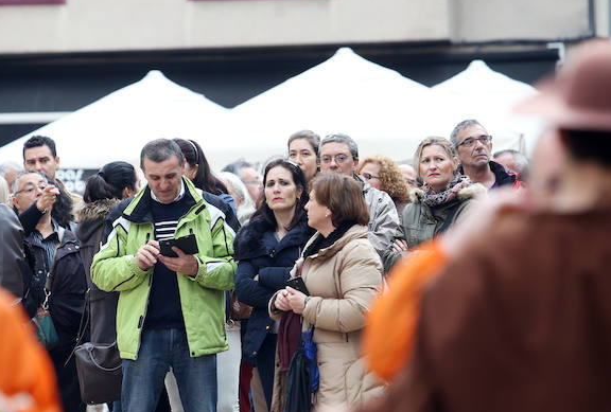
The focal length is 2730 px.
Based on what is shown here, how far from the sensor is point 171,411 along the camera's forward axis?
17.5 m

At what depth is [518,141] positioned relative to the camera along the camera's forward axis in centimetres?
2363

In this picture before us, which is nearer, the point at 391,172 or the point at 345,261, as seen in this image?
the point at 345,261

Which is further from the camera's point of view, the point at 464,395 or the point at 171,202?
the point at 171,202

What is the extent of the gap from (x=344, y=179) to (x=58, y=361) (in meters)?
4.42

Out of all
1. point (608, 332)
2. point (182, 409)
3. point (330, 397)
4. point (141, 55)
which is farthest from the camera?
point (141, 55)

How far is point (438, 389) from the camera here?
4981 mm

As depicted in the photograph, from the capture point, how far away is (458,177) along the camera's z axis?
15232 mm

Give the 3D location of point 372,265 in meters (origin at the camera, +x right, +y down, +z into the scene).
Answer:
(0.33, 0.29, 13.55)

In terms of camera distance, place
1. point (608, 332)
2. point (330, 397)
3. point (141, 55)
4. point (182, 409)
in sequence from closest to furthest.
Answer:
point (608, 332) → point (330, 397) → point (182, 409) → point (141, 55)

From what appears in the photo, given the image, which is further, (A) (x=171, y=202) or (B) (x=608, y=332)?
(A) (x=171, y=202)

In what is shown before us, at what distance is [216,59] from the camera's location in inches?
1586

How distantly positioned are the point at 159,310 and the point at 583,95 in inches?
372

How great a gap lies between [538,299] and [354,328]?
27.6 feet

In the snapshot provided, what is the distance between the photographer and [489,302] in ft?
16.0

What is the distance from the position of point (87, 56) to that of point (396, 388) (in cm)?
3543

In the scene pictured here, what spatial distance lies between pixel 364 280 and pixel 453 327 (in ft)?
27.9

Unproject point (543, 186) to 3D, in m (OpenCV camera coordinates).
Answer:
(0.46, -0.04, 5.32)

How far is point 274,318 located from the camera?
14534 millimetres

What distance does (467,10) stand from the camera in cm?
4012

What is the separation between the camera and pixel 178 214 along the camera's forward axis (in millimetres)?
14807

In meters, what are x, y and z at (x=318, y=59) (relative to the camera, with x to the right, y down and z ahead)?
(0.19, -2.15, 40.09)

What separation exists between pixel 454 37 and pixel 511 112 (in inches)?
1359
